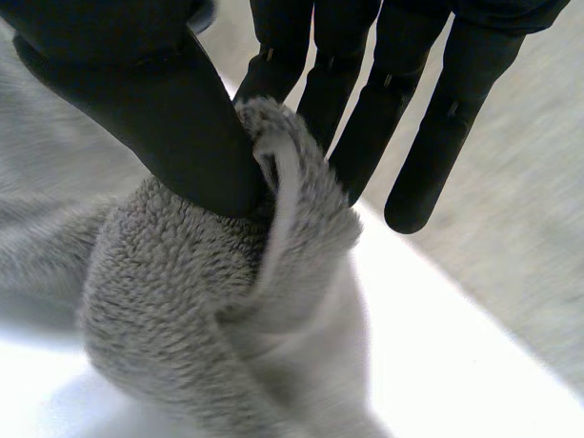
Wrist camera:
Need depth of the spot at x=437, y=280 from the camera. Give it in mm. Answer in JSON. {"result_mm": 608}
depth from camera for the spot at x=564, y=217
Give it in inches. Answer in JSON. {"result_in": 20.0}
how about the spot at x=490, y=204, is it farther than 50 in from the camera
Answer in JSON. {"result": false}
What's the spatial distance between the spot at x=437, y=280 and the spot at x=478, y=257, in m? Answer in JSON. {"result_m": 0.072}
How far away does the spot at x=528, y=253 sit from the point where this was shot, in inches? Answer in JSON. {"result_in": 21.3}
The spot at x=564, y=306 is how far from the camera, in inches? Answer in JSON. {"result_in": 20.8}
